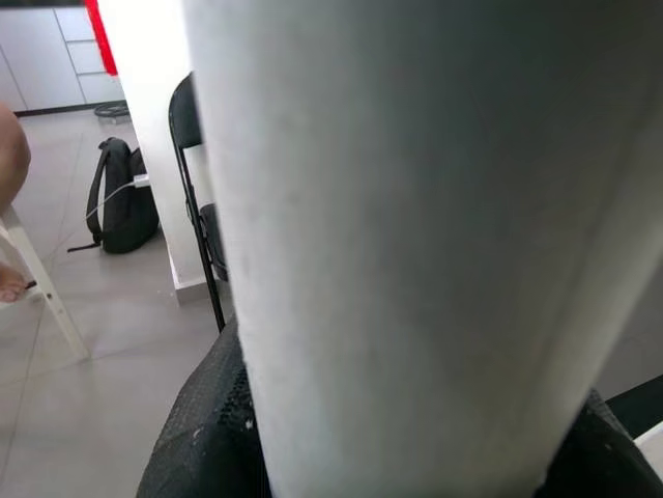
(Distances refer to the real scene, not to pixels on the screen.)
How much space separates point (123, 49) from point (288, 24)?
1070mm

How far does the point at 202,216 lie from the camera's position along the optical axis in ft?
3.373

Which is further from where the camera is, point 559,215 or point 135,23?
point 135,23

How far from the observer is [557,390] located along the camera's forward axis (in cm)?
6.1

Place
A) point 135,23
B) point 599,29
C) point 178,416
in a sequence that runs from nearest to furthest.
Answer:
point 599,29 < point 178,416 < point 135,23

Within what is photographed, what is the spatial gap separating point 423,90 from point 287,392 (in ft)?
0.153

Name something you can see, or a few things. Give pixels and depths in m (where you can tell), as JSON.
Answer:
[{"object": "leg", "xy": [414, 208], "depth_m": 0.050}, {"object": "backpack", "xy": [125, 208]}]

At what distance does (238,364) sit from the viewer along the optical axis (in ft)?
0.235

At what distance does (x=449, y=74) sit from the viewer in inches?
1.82

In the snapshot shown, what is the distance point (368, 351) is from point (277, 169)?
2.7 cm

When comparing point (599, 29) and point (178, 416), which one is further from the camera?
point (178, 416)

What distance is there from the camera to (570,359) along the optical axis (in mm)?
59

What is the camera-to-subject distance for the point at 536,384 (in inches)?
2.33

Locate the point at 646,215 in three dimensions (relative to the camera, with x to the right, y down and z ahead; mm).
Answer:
(39, -4, 52)

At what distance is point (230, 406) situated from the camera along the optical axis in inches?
2.63

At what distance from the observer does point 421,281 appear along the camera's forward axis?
0.175 ft

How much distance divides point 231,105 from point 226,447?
49 millimetres

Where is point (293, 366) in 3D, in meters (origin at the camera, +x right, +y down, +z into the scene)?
(-0.006, 0.018, 0.062)
